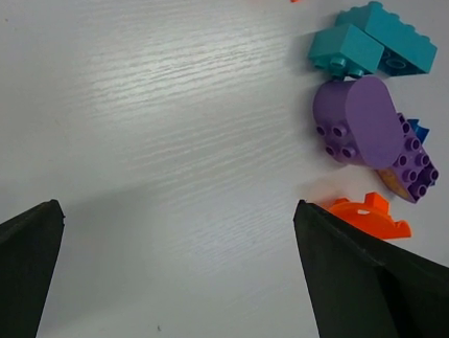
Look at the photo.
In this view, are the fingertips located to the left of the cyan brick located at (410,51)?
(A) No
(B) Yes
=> (B) Yes
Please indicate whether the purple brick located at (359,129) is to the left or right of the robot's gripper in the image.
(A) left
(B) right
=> (B) right
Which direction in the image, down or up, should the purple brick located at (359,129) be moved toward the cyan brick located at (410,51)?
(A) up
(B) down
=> (A) up
